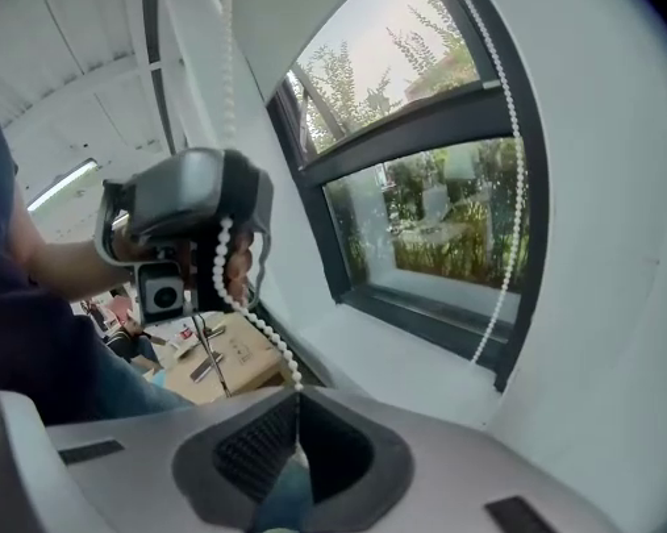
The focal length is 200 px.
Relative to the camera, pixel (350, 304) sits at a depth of 36.9 in.
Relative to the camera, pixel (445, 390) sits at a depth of 18.3 in.
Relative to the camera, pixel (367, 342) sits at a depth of 27.8 in.
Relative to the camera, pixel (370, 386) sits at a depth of 21.4 in.
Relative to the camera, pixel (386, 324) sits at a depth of 30.3 in.
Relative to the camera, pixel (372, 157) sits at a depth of 20.7 in.
